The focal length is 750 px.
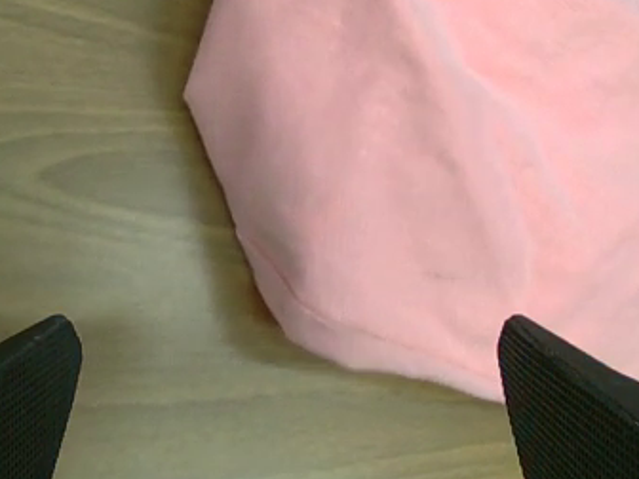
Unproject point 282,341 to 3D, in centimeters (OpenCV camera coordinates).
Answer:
(-1.3, 3.4, 25.2)

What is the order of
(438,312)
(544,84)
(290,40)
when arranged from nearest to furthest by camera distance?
(290,40), (438,312), (544,84)

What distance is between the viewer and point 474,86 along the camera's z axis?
23.8cm

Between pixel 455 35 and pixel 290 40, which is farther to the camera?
pixel 455 35

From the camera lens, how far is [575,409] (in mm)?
107

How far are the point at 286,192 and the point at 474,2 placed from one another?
92mm

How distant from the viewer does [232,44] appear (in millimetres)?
219

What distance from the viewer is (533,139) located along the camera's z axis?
10.22 inches

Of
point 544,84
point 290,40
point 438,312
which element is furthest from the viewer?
point 544,84

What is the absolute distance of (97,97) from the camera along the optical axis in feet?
0.721

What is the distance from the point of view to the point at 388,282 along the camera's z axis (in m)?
0.229

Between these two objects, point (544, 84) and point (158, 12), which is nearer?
point (158, 12)

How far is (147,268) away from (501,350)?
118mm

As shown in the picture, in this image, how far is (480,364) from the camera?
0.252 m

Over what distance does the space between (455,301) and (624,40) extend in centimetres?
13.0

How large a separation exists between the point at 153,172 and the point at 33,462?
0.118m

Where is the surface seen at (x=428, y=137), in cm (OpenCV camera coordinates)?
(3.3, -3.0, 22.3)

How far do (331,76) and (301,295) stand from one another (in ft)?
0.212

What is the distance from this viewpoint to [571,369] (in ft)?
0.362

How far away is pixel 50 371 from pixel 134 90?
11.5cm

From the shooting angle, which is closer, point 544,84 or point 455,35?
point 455,35

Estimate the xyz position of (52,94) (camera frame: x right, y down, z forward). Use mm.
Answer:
(-77, -42, 213)

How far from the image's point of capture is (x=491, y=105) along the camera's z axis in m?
0.243
